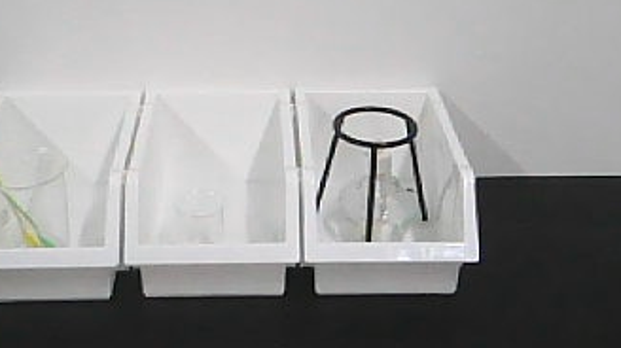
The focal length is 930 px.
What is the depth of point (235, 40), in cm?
97.8
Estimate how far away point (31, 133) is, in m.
0.998
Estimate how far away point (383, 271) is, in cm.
83.2
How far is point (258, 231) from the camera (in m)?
0.949
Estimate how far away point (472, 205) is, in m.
0.825
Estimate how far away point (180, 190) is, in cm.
102.7
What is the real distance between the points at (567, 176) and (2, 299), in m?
0.620
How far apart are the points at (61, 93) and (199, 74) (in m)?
0.147
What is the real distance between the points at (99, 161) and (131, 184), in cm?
19.3
